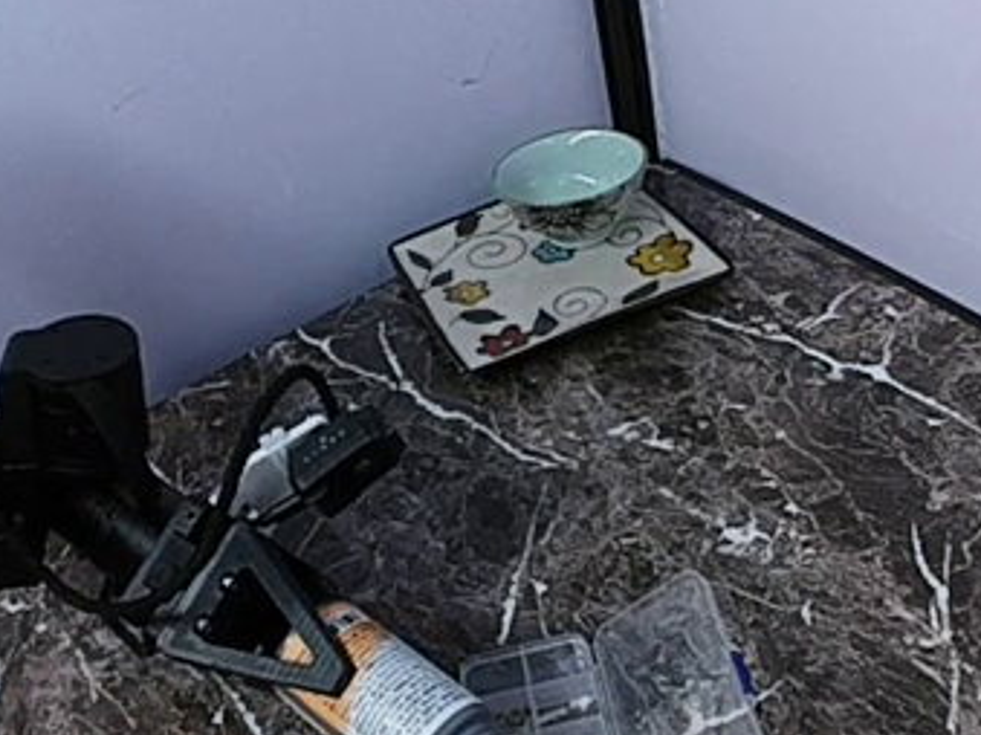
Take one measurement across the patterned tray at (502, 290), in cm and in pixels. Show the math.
Actual span ≈ 20.6 cm
Opposite edges: (426, 309), (673, 216)
Span in pixels = √((673 − 426)² + (309 − 216)²) = 264 px
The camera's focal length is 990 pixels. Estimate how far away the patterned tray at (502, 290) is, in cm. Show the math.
Depth = focal length × actual span / span in pixels = 990 × 20.6 / 264 = 77.2 cm
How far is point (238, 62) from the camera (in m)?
0.679
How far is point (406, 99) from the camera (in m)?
0.781
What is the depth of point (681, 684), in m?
0.471
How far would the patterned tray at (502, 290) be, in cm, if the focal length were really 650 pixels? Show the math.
Depth = focal length × actual span / span in pixels = 650 × 20.6 / 264 = 50.7 cm
